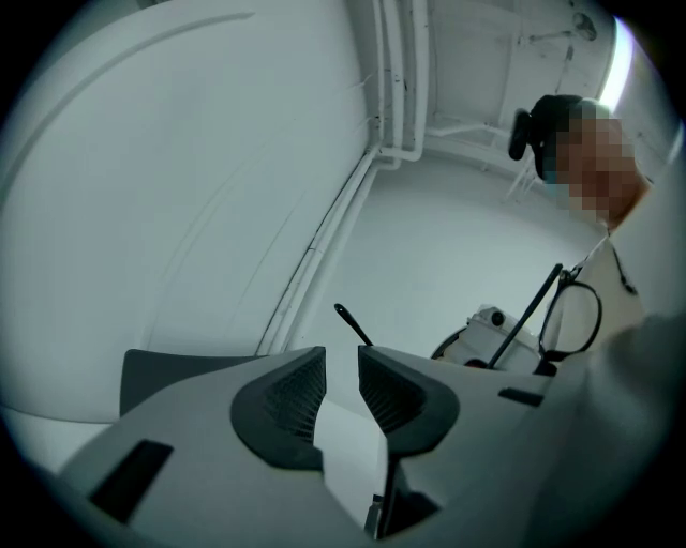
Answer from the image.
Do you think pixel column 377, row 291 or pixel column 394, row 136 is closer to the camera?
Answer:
pixel column 377, row 291
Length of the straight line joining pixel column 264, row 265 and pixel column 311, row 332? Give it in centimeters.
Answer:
51.2
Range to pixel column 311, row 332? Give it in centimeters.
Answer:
92.3
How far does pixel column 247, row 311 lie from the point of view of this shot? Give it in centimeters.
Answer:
58.6
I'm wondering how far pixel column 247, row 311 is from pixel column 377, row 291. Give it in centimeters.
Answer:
71.5
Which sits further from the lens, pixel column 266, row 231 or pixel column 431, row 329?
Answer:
pixel column 431, row 329
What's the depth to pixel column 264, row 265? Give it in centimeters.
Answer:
61.8
